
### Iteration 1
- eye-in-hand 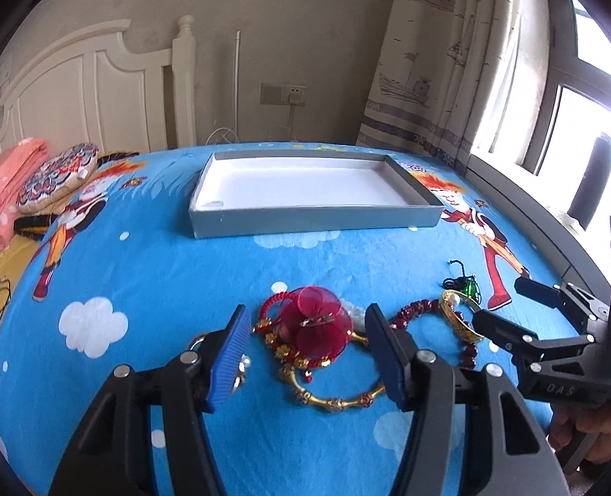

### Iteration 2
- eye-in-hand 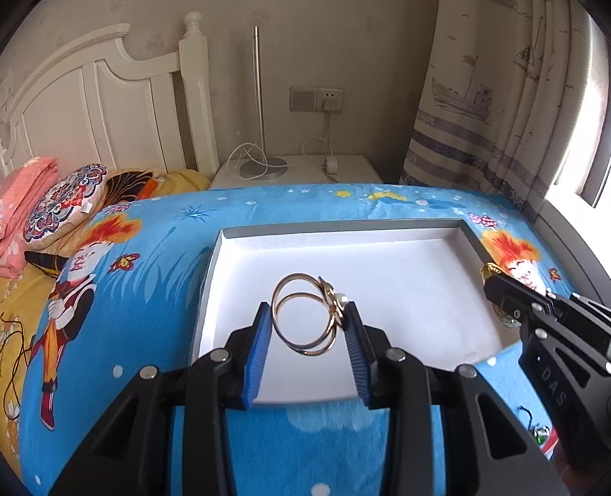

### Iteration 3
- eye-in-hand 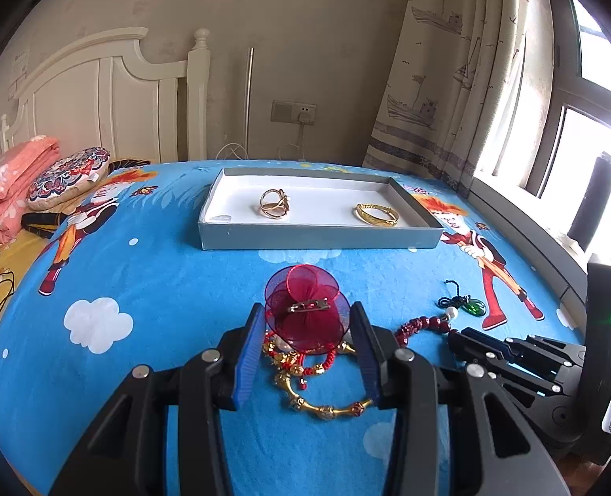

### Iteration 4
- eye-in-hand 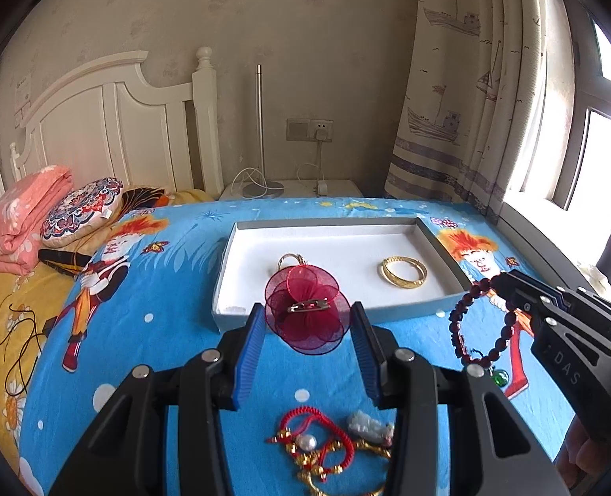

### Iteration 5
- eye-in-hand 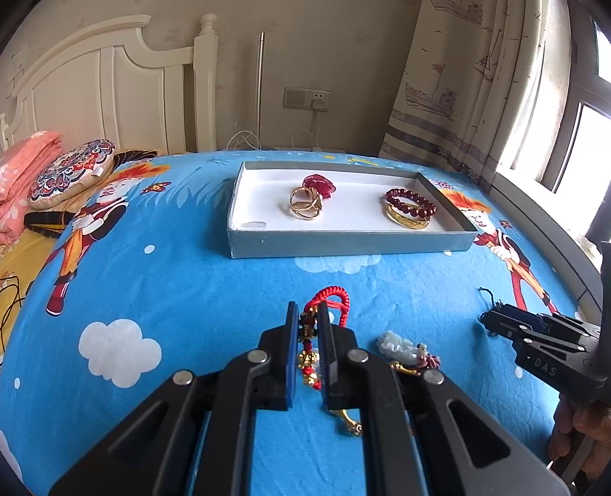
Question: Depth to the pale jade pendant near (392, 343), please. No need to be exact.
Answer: About 16 centimetres.

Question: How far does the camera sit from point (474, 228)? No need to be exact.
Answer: That's 26 centimetres.

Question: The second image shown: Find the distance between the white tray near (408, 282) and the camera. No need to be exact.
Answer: Estimated at 23 centimetres.

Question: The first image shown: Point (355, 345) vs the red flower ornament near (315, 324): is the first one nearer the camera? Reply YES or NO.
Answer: NO

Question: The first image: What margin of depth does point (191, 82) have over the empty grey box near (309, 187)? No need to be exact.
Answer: by 35 centimetres

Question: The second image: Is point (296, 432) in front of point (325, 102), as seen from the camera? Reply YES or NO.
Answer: YES

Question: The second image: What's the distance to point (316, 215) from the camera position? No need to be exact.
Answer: Its depth is about 31 centimetres.

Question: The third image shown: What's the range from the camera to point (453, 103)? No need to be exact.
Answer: About 50 centimetres.

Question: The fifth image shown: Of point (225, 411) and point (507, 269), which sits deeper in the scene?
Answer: Point (507, 269) is the farther one.

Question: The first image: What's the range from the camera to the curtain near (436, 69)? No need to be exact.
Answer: 51 centimetres from the camera.

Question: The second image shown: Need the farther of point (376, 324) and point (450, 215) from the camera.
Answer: Looks like point (450, 215).

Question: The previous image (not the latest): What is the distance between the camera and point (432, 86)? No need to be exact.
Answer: About 51 centimetres from the camera.

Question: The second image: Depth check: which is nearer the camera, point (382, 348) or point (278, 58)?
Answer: The closer one is point (382, 348).

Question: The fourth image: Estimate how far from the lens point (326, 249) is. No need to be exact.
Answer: I'd estimate 35 centimetres.

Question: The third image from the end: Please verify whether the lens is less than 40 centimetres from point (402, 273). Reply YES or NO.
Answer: YES

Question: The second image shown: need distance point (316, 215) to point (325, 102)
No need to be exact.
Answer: roughly 60 centimetres

